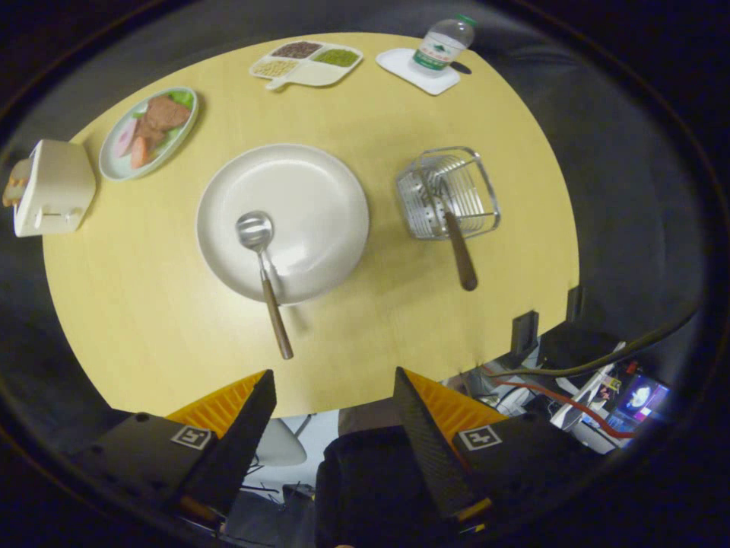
Determine whether the point at 456,195 is positioned at a distance of less than 20in from the camera. (yes/no) yes
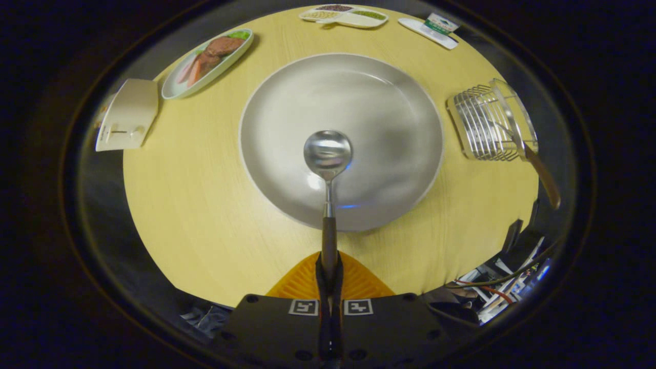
Determine whether the point at 442,247 is positioned at a distance of less than 18in from the camera. (yes/no) yes
